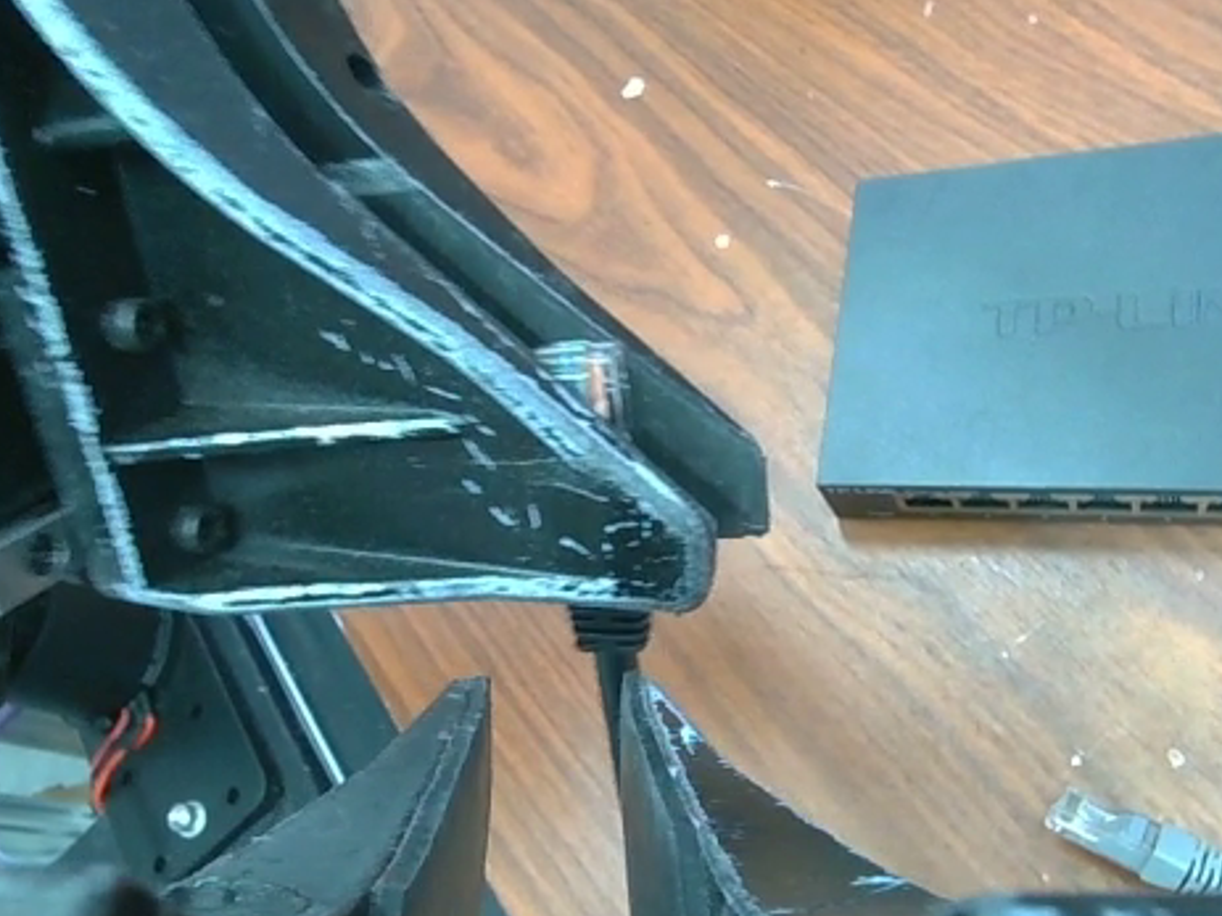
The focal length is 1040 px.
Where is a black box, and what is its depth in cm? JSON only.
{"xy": [1109, 333], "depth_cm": 26.4}
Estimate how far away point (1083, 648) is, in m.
0.267
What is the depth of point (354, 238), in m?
0.120
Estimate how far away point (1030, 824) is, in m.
0.261
